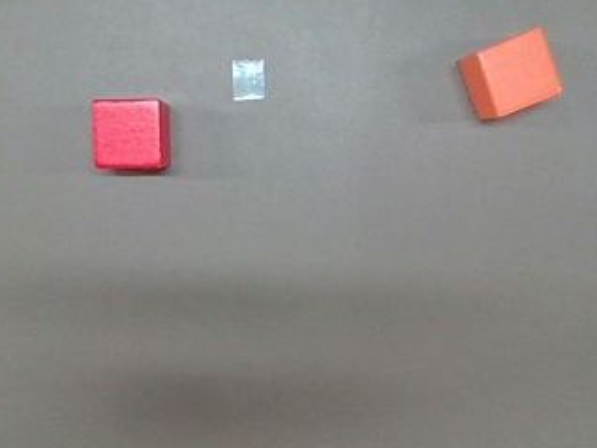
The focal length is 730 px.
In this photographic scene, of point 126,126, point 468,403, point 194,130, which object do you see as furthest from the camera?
point 468,403

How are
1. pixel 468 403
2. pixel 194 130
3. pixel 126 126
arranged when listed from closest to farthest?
pixel 126 126 < pixel 194 130 < pixel 468 403

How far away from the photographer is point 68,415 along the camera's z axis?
584mm

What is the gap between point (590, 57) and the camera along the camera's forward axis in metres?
0.577

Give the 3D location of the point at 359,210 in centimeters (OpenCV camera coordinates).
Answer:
(4.7, -1.0, 58.0)

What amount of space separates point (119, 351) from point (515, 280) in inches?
12.80

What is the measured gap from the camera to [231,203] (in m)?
0.574

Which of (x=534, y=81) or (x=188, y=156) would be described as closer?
(x=534, y=81)

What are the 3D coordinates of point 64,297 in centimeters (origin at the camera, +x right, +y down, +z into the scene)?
(-18.9, 5.9, 57.4)

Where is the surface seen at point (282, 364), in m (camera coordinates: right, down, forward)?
(-0.014, 0.115, 0.590)

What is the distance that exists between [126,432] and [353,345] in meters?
0.201

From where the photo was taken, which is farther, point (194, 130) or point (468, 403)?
point (468, 403)

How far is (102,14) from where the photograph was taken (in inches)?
21.73

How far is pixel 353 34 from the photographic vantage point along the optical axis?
0.565 meters

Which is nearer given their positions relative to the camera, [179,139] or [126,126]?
[126,126]

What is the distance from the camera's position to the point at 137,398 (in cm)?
58.6

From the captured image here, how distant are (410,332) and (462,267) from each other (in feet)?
0.221

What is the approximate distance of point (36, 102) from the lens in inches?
21.89

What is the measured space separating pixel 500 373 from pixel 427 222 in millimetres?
141

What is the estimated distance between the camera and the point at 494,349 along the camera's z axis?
59.9 centimetres

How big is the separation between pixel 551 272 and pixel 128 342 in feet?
1.132

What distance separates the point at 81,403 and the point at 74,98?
9.74 inches

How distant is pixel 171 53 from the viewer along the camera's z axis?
558mm
